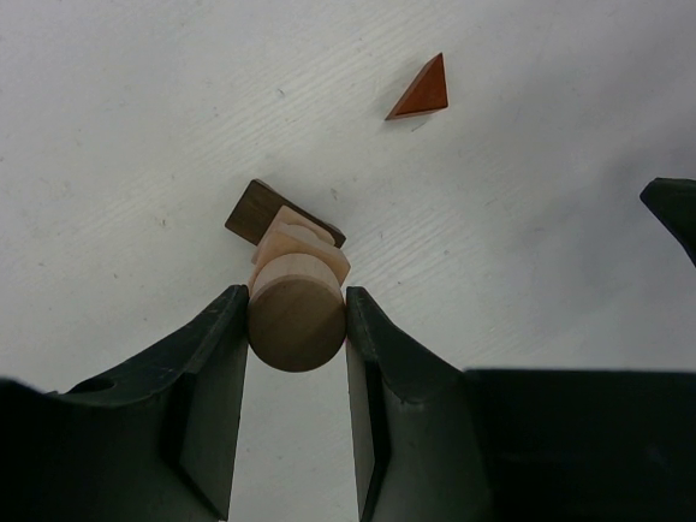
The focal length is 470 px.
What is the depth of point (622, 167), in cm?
30.0
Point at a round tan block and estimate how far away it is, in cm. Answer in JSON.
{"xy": [296, 310], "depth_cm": 13.3}
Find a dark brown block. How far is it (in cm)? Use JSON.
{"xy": [424, 96], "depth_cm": 25.4}
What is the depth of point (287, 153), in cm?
27.7
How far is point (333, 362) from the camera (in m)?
0.298
